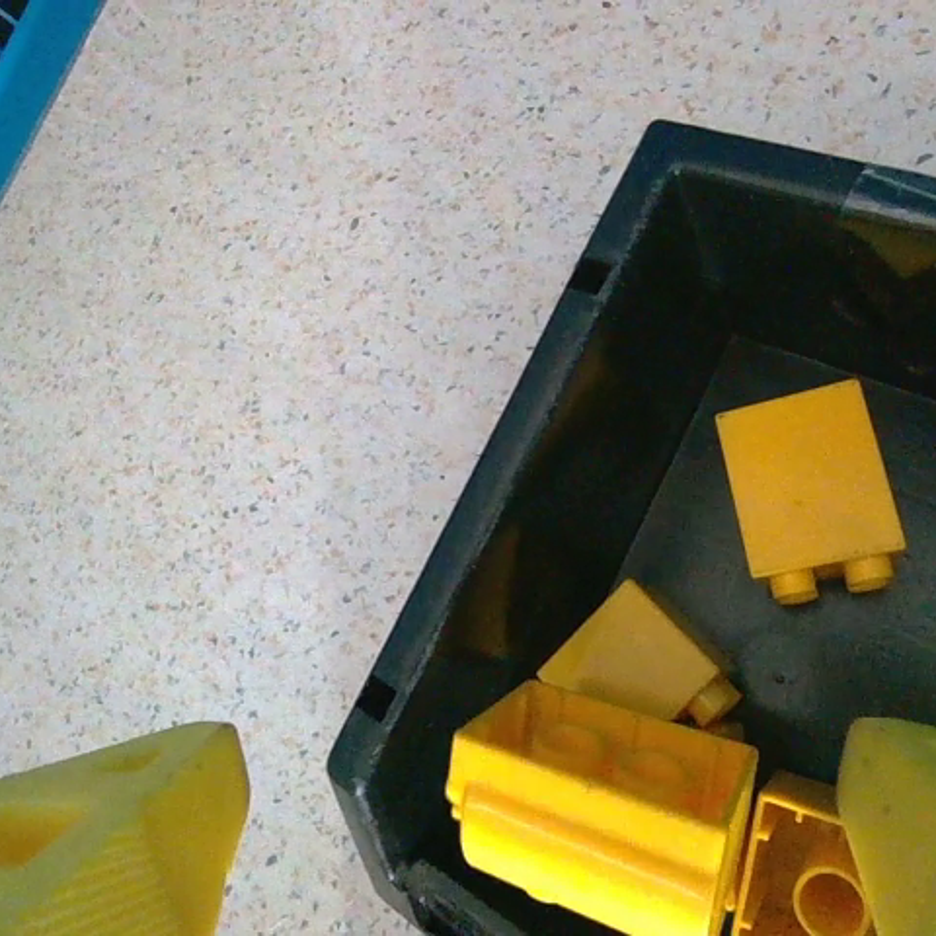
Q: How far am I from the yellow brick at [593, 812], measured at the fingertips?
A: The fingertips are 1.4 in from the yellow brick at [593, 812].
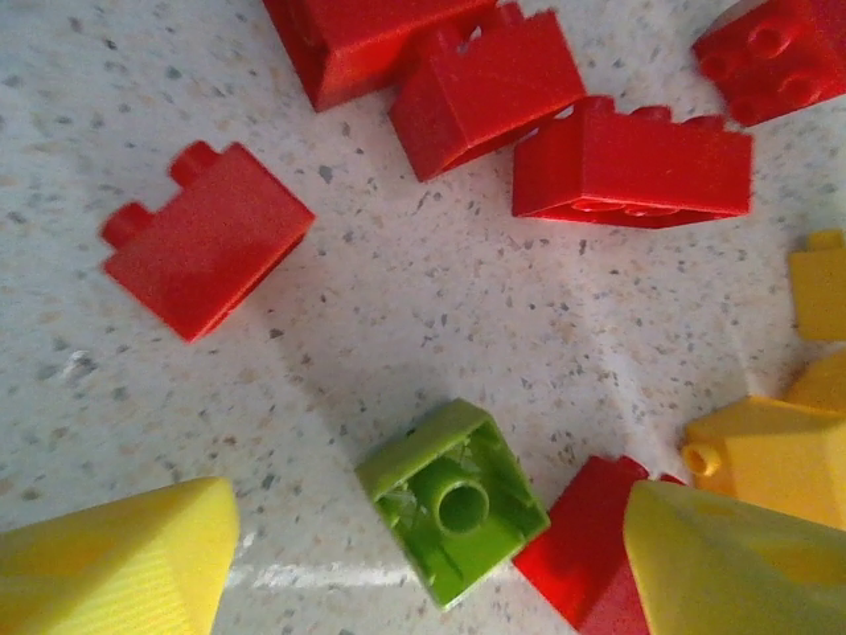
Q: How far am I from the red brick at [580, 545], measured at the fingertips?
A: The fingertips are 2.2 in from the red brick at [580, 545].
